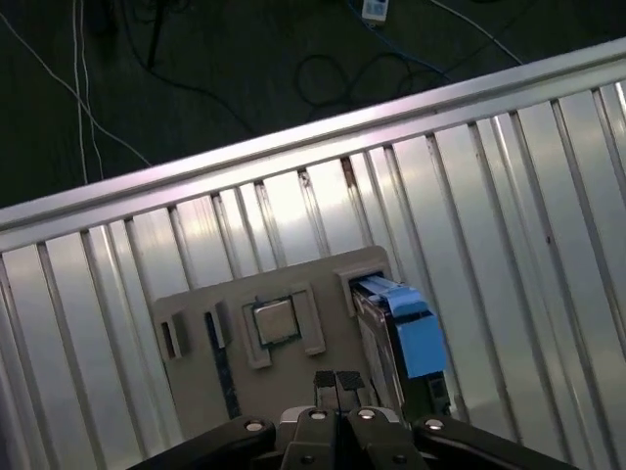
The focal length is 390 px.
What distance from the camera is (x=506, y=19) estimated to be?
3.988 feet

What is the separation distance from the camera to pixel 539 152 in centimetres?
35.0

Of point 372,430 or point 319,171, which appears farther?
point 319,171

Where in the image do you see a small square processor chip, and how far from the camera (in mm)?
[274, 321], 324 mm

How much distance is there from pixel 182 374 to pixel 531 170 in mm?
360

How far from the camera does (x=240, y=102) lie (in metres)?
1.189

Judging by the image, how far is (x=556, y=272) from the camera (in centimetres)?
34.9

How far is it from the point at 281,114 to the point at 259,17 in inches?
12.21

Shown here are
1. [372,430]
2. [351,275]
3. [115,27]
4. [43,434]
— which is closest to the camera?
[372,430]

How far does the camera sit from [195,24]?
1187mm

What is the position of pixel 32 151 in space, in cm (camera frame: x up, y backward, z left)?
(27.1, -118.2, 85.6)

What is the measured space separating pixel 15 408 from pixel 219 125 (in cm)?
98.5

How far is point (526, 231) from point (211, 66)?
110.8 cm

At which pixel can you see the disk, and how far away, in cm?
(395, 317), 18.4 cm

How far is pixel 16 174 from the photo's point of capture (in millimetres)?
1181

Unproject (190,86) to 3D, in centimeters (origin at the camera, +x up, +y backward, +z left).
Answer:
(46.9, -118.6, 37.0)

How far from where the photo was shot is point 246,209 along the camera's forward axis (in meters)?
0.345

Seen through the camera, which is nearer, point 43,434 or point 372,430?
point 372,430

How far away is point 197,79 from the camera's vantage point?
1.187m
